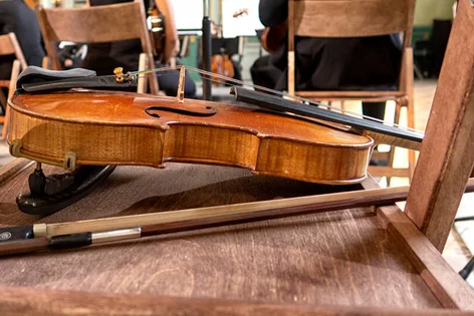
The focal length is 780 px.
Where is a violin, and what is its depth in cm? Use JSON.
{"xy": [181, 132], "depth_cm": 77.0}
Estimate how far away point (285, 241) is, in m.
0.704
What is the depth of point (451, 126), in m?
0.661
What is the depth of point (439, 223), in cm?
68.7
